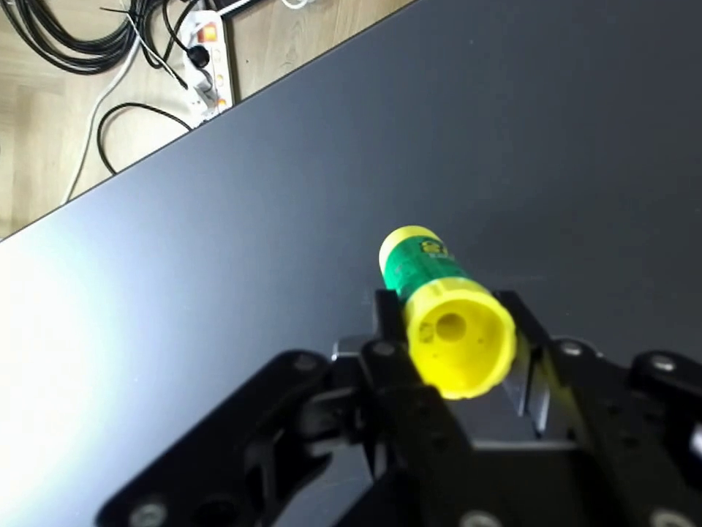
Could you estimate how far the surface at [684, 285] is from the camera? 31.0cm.
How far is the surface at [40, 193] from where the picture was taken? 109.9cm.
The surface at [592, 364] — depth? 12.1cm.
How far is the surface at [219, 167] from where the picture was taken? 30.8cm.
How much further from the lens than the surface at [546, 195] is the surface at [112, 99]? 73.7cm.
